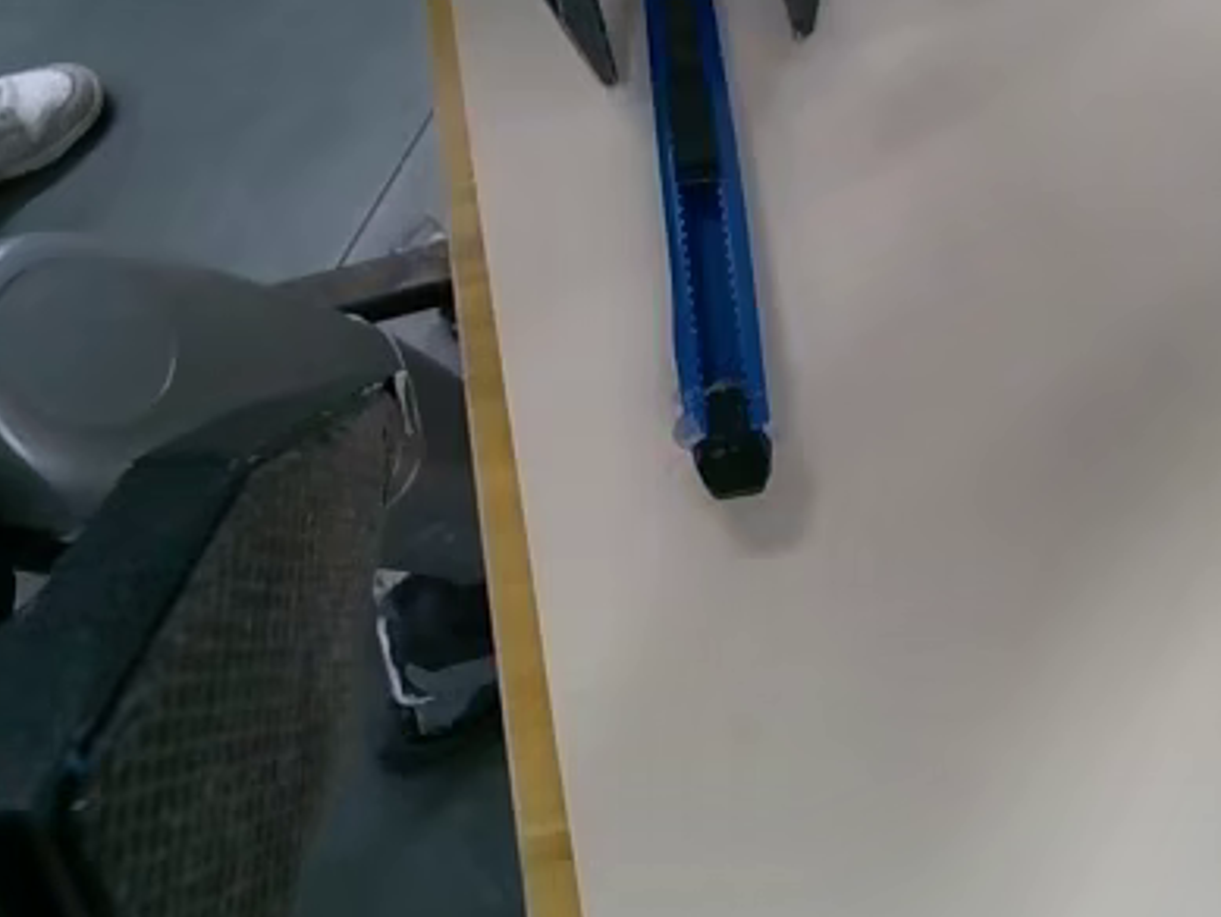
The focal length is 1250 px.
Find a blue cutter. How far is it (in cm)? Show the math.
Position in the image: (717, 325)
Opposite edges: (662, 185), (740, 179)
Size in the image = √((740 − 662)² + (185 − 179)²) = 78 px
True size ≈ 1.4 cm
Distance = focal length × true size ÷ size in the image = 1250 × 1.4 ÷ 78 = 22.4 cm
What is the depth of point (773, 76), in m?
0.24
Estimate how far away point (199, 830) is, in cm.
6.4
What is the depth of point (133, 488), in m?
0.07
